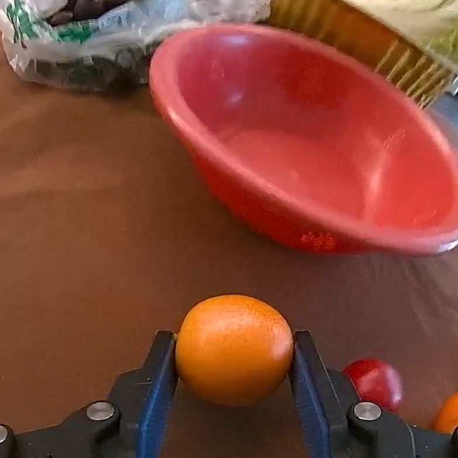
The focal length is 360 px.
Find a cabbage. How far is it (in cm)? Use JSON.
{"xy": [453, 17], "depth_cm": 22.1}
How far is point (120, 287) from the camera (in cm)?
14.8
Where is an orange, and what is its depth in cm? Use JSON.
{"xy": [235, 341], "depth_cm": 10.4}
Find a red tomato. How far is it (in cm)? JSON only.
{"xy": [378, 384], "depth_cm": 12.8}
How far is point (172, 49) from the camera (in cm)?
16.7
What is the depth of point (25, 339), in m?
0.122
